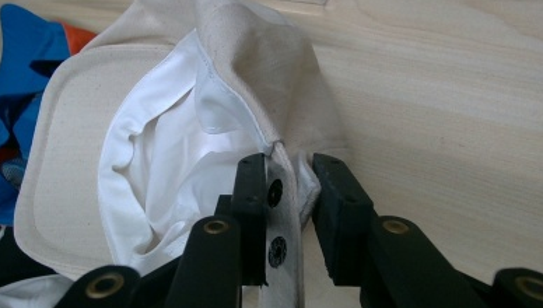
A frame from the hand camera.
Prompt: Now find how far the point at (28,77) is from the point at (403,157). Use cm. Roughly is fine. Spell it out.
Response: Thirty-seven centimetres

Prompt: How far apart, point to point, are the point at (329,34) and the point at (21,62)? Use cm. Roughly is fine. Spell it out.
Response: Thirty-three centimetres

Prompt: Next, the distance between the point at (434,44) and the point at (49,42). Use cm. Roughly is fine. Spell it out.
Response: Thirty-one centimetres

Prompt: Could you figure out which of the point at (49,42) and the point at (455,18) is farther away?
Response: The point at (49,42)

